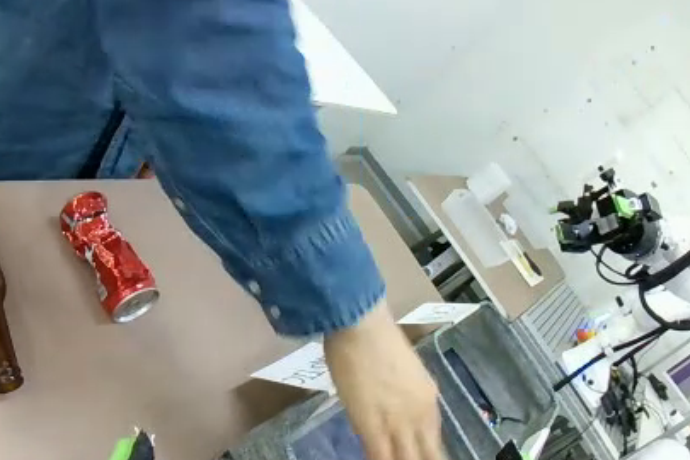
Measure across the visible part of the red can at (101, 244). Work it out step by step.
True size ~ 13.9 cm
Endpoints: (75, 196), (141, 315)
Size in the image = sqrt((141 - 75)**2 + (315 - 196)**2) = 136 px
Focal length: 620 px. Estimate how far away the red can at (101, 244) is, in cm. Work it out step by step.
Distance = focal length * true size / size in the image = 620 * 13.9 / 136 = 63.4 cm
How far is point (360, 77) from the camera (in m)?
1.835
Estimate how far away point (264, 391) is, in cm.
67.9
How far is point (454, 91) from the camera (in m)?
3.539
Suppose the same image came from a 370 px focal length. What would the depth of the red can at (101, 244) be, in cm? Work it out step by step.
Distance = focal length * true size / size in the image = 370 * 13.9 / 136 = 37.8 cm
